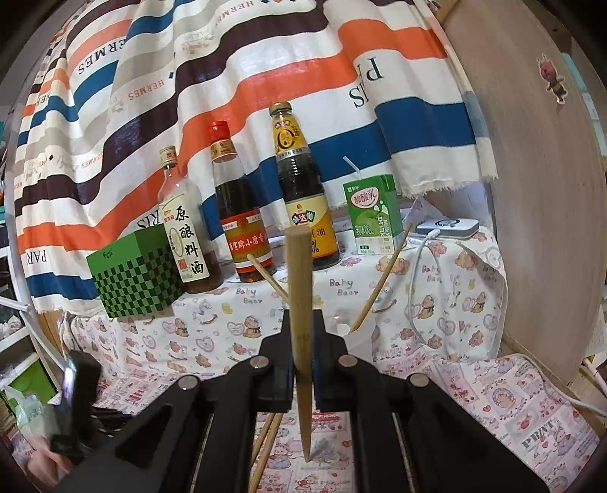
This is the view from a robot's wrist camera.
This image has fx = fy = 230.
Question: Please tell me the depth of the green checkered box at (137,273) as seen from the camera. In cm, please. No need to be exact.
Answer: 30

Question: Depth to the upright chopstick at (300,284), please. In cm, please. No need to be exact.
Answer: 7

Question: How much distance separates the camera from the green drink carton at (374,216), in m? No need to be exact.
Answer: 0.30

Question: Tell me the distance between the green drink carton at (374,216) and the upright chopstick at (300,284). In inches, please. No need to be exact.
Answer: 10

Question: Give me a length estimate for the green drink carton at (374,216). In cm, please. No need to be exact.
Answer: 11

